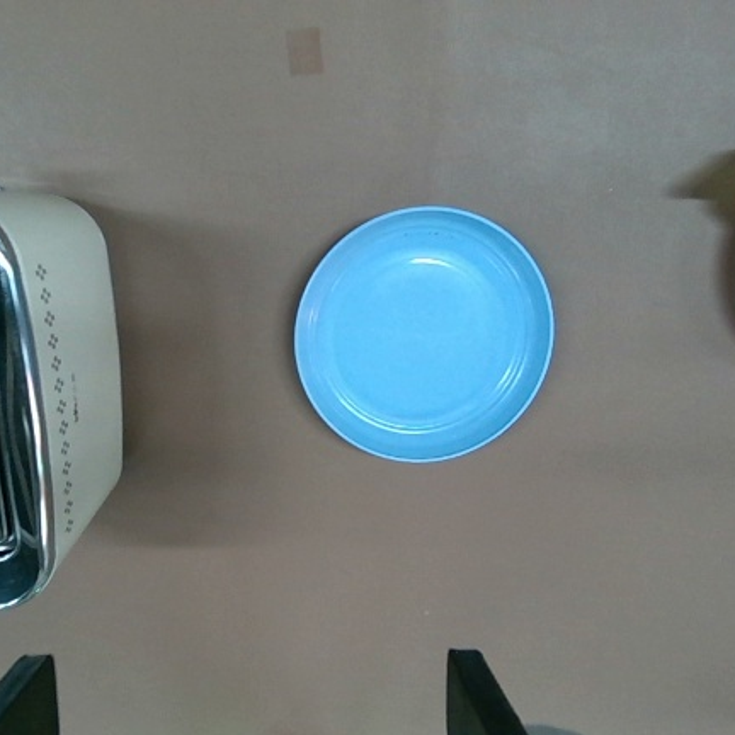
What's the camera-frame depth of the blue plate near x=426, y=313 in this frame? 51.7 cm
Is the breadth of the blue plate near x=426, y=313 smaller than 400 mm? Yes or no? Yes
